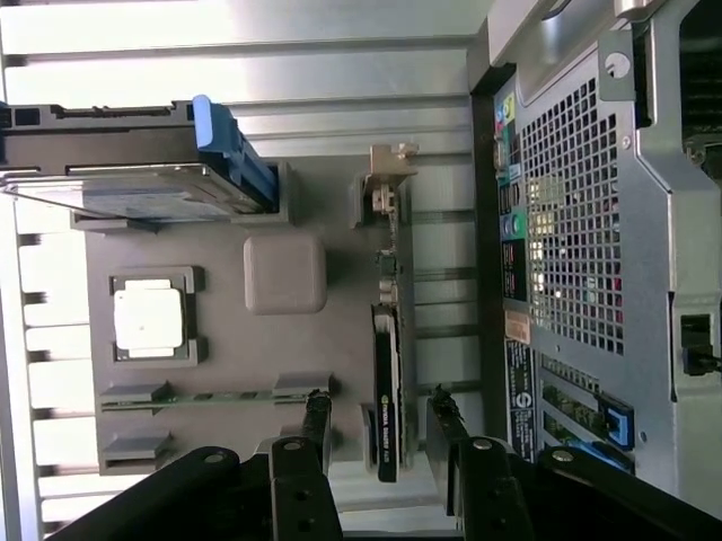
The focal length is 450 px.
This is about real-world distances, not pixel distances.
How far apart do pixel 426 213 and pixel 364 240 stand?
4.7 centimetres

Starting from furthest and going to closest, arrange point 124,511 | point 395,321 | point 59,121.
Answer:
point 395,321 → point 59,121 → point 124,511

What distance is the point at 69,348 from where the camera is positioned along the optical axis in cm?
30.1

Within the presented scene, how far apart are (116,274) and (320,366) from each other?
146 mm

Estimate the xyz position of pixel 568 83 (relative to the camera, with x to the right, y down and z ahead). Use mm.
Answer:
(93, -86, 197)

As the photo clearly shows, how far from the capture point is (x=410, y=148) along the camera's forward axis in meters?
0.177

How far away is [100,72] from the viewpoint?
299 mm

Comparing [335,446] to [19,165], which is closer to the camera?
[19,165]

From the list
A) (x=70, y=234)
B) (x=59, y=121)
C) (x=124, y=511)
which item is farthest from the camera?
(x=70, y=234)

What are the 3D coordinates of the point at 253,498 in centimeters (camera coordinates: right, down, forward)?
(-2.3, 4.8, 9.5)

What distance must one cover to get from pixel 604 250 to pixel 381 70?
0.199 meters

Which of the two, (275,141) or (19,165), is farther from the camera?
(275,141)

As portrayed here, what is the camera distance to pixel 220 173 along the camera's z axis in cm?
16.2

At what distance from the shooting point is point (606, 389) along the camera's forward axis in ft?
0.589

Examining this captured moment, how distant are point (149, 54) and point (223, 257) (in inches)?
5.83

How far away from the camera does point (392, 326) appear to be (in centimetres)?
22.8

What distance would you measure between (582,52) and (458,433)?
0.164 meters

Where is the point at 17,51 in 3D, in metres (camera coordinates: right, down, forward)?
(-0.232, -0.152, 0.298)

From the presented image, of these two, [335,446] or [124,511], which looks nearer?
[124,511]

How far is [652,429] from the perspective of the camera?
15.3 cm

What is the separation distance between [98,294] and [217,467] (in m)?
0.246

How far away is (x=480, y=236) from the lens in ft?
0.953

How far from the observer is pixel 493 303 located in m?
0.292
